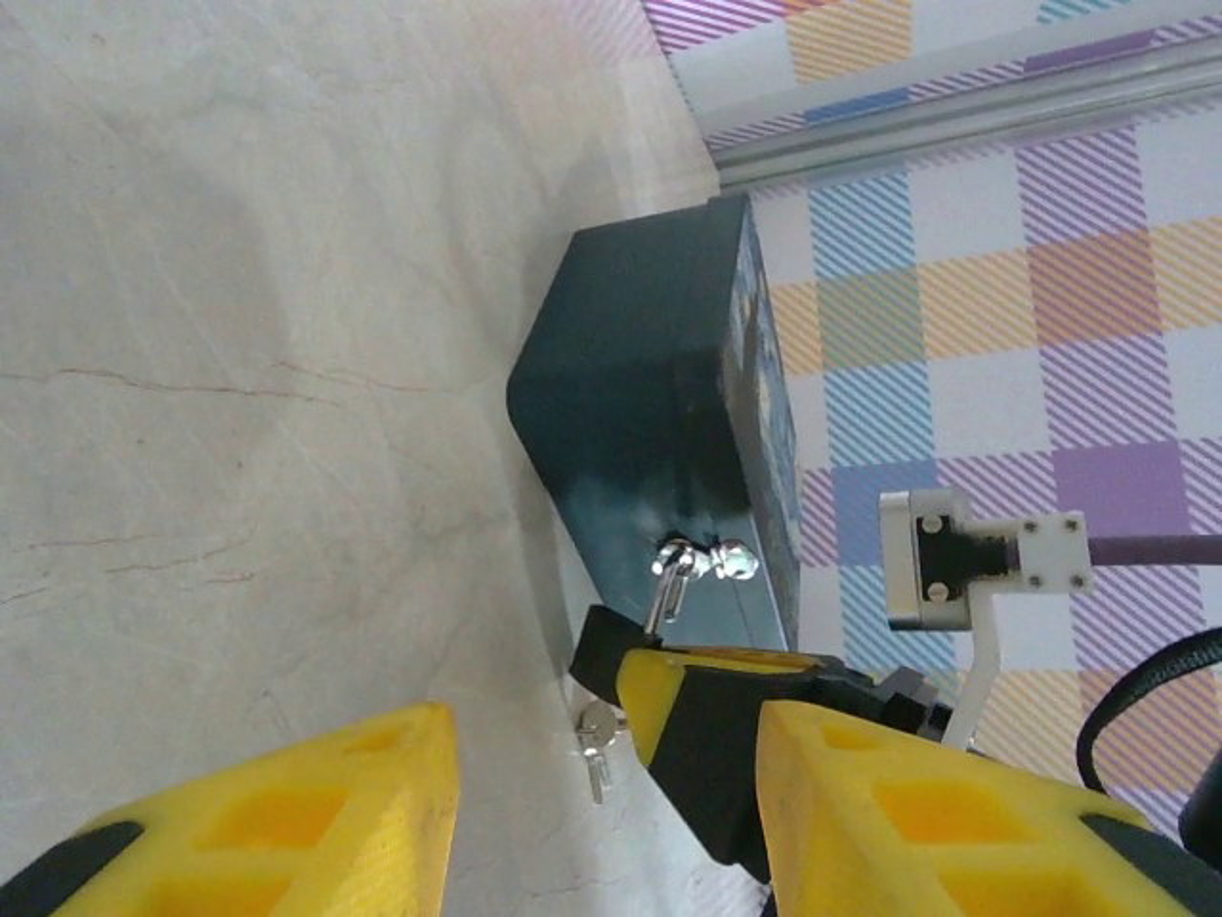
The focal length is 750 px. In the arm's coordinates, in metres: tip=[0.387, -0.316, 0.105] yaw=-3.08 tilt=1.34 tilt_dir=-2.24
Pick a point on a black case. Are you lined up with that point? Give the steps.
Black case: pixel (652, 419)
Going straight down, the gripper lands at: (116, 744)
Error right in the image ≈ 0.120 m
Error up in the image ≈ 0.097 m
Image right, in the arm's axes = (cos(yaw), sin(yaw)) = (cos(-3.08), sin(-3.08)) = (-0.998, -0.062)
Image up, in the arm's axes = (-sin(yaw), cos(yaw)) = (0.062, -0.998)
Move = error right * image right + error up * image up = 0.120 * (-0.998, -0.062) + 0.097 * (0.062, -0.998) = (-0.114, -0.104) m
Target = tip + move = (0.387, -0.316) + (-0.114, -0.104) = (0.273, -0.420) m
Distance to move = sqrt((-0.114)^2 + (-0.104)^2) = 0.154 m
Lined up (within 0.02 m)? 0.154 >= 0.02, so no
